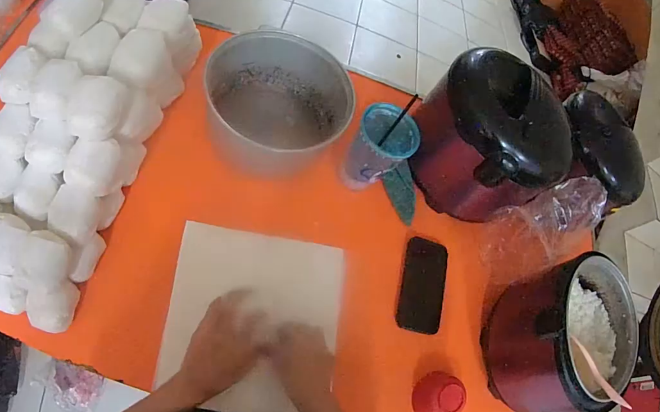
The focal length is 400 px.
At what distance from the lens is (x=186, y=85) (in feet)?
2.139

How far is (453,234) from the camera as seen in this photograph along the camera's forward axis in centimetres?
71.1

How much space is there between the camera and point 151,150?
58.5cm

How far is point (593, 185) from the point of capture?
650mm

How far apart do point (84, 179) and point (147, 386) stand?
29.0 centimetres

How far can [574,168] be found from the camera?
26.04 inches

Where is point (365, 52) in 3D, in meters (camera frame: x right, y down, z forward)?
(0.205, -0.839, 2.049)

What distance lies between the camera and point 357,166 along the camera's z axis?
0.704 m

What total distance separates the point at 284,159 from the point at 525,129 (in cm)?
40.2

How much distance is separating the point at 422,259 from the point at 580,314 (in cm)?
32.9

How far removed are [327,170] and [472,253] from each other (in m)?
0.312

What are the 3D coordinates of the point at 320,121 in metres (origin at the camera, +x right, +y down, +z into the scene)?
(-0.015, -0.149, 0.690)

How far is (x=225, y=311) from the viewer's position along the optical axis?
0.467 metres

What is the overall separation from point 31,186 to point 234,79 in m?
0.394

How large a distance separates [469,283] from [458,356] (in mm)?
135

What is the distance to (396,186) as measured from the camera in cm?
70.4

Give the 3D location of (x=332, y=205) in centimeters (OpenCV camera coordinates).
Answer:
(0.4, 0.0, 65.7)

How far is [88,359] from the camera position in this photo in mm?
438
